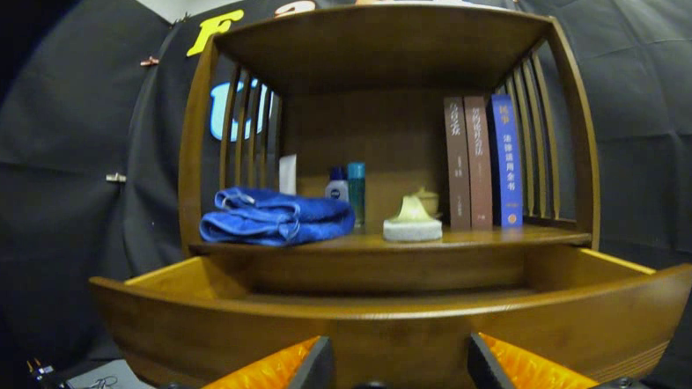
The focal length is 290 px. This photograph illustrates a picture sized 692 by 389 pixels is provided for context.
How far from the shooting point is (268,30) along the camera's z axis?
0.389 meters

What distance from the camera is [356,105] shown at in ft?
2.252

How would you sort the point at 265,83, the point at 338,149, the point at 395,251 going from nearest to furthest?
the point at 395,251, the point at 265,83, the point at 338,149

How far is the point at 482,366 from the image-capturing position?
9.7 centimetres

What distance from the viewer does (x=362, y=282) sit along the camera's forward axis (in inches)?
17.13

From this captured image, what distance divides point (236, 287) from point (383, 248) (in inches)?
10.49

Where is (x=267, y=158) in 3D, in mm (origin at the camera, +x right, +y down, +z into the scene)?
(-193, -101, 679)

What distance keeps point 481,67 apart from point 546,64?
75.3 centimetres

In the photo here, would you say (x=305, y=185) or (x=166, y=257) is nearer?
(x=305, y=185)

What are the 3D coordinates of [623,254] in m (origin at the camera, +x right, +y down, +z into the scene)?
(0.846, 0.189, 0.559)

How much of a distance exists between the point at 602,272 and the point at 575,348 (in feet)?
0.498

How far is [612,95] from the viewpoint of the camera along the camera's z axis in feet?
1.977

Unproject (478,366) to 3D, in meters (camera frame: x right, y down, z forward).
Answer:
(0.060, 0.093, 0.102)

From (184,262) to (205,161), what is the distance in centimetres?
89.9

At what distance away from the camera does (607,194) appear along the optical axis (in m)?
0.651

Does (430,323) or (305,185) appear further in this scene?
(305,185)

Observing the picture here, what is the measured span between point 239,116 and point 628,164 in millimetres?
1067

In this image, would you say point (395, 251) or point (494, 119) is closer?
point (395, 251)

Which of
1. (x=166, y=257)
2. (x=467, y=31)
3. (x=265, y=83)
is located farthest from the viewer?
(x=166, y=257)

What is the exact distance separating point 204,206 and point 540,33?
1224mm

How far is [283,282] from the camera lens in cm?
46.1

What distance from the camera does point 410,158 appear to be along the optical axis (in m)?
0.653

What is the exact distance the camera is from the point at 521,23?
0.314 metres
